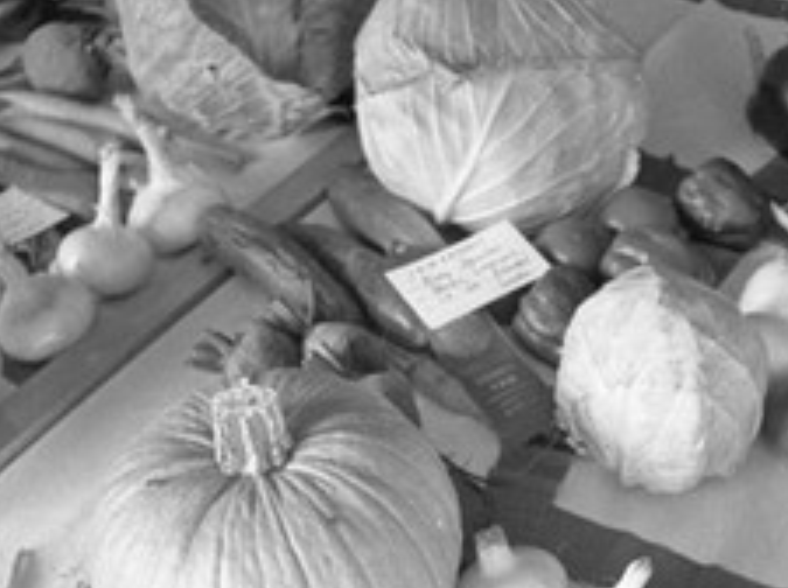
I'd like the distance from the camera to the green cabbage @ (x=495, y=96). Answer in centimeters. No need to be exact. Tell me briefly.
The camera sees the green cabbage @ (x=495, y=96) at a depth of 178 centimeters.

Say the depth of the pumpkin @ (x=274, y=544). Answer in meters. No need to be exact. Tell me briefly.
The pumpkin @ (x=274, y=544) sits 1.43 meters from the camera.

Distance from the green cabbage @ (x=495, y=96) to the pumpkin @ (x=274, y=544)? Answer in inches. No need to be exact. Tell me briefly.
The 3D distance between the pumpkin @ (x=274, y=544) and the green cabbage @ (x=495, y=96) comes to 20 inches.

